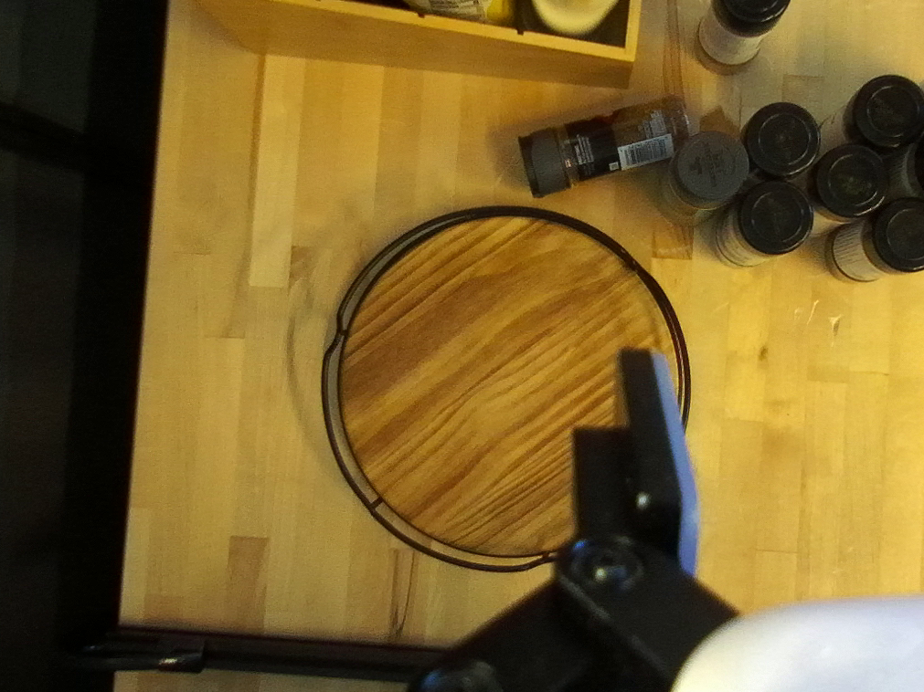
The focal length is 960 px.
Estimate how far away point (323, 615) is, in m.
0.669
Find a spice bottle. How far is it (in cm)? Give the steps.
Position in the image: (613, 141)
Edge pixels: (524, 168), (688, 119)
Apparent span = sqrt((688 - 524)**2 + (168 - 119)**2) = 171 px
Real span ~ 11.4 cm
Distance = focal length * real span / apparent span = 960 * 11.4 / 171 = 64.0 cm
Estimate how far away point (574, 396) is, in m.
0.644
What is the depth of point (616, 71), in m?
0.637
